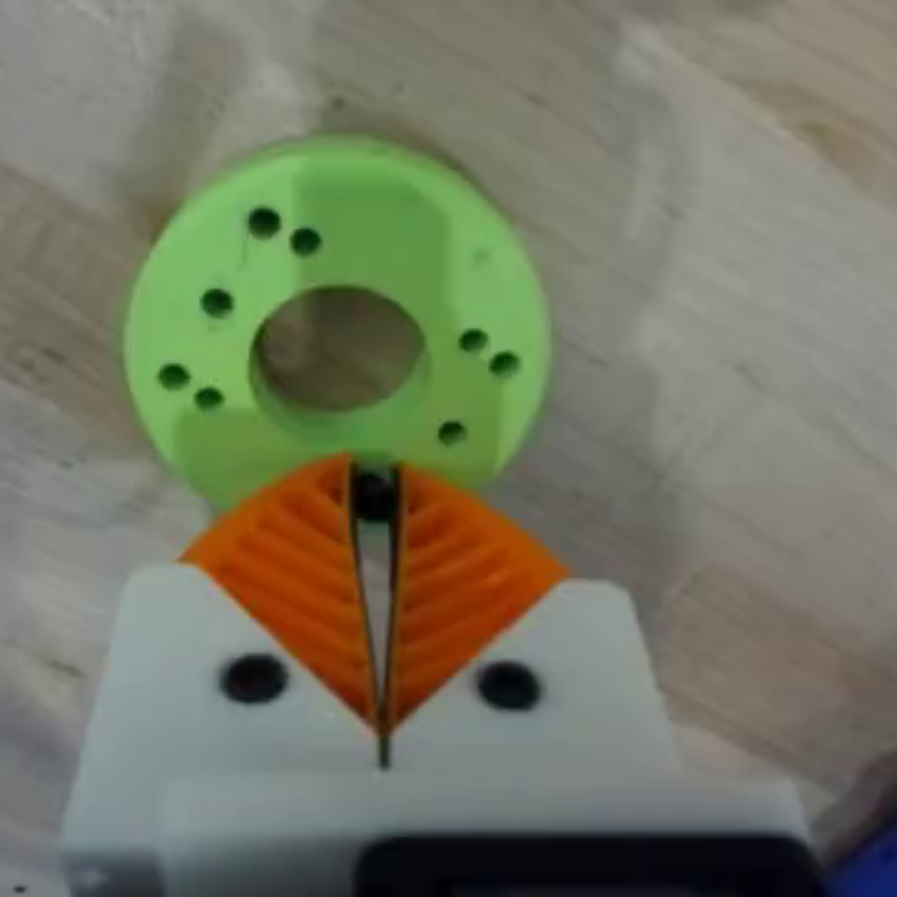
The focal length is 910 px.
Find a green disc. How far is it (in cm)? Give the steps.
Pixel: (340, 213)
Edges: (128, 335), (540, 299)
Apparent size = √((540 − 128)² + (335 − 299)²) = 414 px
Real size ≈ 8.2 cm
Distance from the camera = focal length × real size / apparent size = 910 × 8.2 / 414 = 18.0 cm
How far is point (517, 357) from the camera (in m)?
0.185
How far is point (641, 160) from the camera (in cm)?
18.8
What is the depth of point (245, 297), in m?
0.179
